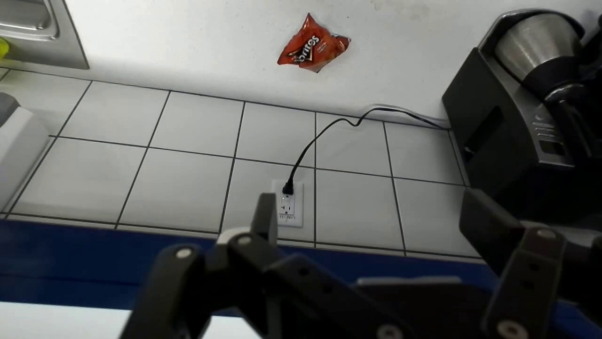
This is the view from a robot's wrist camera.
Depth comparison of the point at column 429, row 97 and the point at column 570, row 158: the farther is the point at column 429, row 97.
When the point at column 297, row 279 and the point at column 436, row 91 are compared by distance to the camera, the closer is the point at column 297, row 279.
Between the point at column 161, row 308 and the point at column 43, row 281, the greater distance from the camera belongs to the point at column 43, row 281.
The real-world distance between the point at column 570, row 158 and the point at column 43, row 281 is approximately 75.4 centimeters.
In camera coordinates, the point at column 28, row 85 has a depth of 86.7 centimeters.
